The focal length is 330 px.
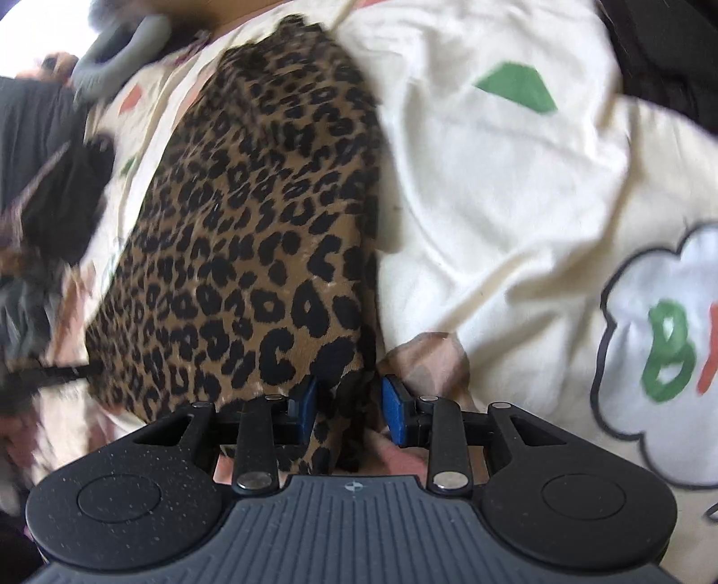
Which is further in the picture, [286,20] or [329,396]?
[286,20]

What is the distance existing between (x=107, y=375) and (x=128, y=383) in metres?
0.07

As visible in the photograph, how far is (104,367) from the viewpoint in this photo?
296 mm

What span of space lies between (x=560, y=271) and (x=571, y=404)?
5.6 centimetres

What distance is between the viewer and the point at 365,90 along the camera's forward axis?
20.9cm

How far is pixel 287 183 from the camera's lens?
22.0 centimetres

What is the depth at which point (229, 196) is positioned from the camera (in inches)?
9.69

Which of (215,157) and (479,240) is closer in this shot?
(479,240)

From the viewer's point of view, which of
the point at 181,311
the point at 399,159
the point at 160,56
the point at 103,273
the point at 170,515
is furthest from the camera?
the point at 160,56

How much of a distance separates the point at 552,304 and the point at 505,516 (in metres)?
0.10

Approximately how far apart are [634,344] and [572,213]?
66mm

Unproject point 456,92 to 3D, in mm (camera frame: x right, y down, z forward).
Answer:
(66, -142, 184)

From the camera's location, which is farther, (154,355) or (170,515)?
(154,355)

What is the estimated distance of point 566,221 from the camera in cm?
13.0

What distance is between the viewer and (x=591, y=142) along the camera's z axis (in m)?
0.13

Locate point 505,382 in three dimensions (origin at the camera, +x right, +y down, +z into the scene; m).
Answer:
(0.062, 0.031, 0.130)

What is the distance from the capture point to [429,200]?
0.560ft

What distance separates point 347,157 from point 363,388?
0.14 m

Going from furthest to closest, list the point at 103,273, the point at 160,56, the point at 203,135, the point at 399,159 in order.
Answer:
the point at 160,56
the point at 103,273
the point at 203,135
the point at 399,159

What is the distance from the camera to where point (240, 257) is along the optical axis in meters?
0.21

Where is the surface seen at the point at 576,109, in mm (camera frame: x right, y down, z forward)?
(130, -116, 142)

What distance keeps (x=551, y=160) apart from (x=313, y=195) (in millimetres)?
141

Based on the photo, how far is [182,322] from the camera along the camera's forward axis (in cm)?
23.1
